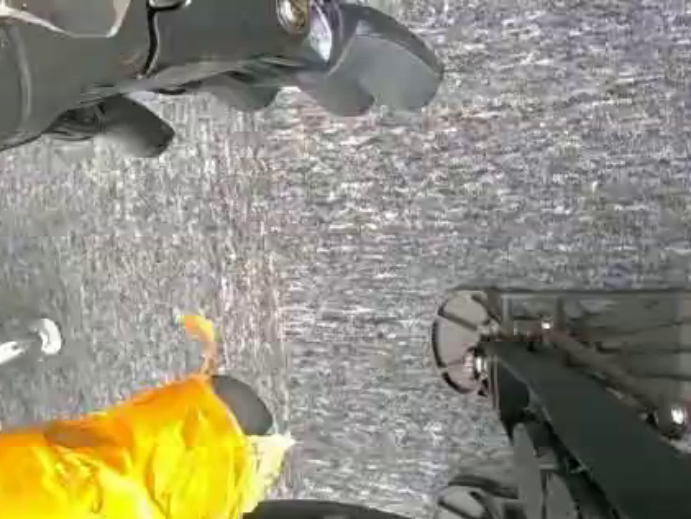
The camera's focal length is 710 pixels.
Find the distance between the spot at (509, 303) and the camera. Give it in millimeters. 644 millimeters.
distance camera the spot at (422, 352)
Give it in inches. 27.6 inches.
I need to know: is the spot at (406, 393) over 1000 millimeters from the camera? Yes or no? No.
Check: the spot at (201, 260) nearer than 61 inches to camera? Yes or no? Yes.
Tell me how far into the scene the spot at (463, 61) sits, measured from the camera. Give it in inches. 25.1 inches.
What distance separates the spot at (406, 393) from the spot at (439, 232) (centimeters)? 16.8 centimeters.
